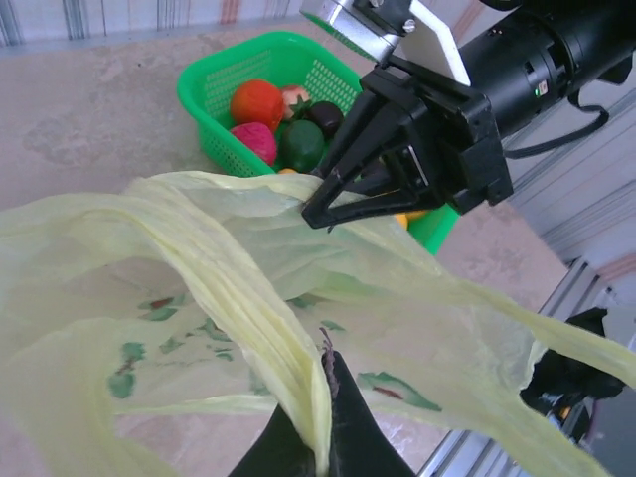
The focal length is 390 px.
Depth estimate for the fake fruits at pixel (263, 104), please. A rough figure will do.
53 centimetres
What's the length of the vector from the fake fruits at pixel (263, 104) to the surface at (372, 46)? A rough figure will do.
38 centimetres
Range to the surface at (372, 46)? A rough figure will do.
18 centimetres
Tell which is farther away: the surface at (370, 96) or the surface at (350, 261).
the surface at (350, 261)
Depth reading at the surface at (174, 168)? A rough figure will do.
50 centimetres
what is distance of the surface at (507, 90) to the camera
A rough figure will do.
19 centimetres
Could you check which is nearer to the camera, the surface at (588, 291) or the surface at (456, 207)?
the surface at (456, 207)
